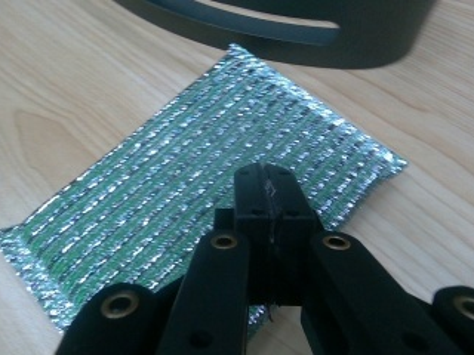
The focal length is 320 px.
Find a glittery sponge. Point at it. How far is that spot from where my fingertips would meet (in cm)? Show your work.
Where the fingertips would meet: at (254, 196), depth ≈ 11.2 cm
Glittery sponge: at (114, 231), depth ≈ 10.3 cm
Forward = object depth - fingertip depth = 10.3 - 11.2 = -0.9 cm
Right of the fingertips ≈ -4.5 cm
Down from the fingertips ≈ 1.1 cm
Straight-line distance = sqrt(forward^2 + right^2 + down^2) = sqrt((-0.9)^2 + (-4.5)^2 + 1.1^2) = 4.7 cm
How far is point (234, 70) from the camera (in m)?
0.151
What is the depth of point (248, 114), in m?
0.134
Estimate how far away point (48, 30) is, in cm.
18.0
